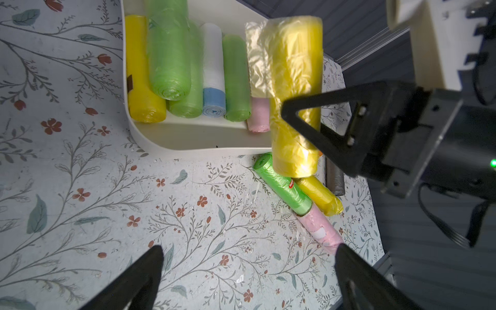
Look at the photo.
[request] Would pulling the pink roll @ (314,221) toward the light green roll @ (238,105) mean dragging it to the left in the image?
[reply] Yes.
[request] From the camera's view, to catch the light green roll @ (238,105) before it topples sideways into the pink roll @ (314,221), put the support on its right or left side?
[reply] Right.
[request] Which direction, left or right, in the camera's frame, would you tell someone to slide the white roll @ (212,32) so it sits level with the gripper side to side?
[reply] Right.
